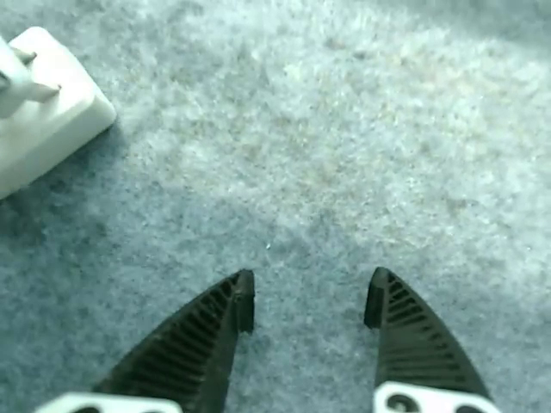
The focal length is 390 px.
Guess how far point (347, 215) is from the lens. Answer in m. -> 0.127
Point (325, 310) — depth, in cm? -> 12.4
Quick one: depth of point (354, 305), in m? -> 0.125
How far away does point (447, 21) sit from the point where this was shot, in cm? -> 13.4
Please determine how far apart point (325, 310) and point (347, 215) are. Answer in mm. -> 31
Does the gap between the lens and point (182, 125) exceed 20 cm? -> no
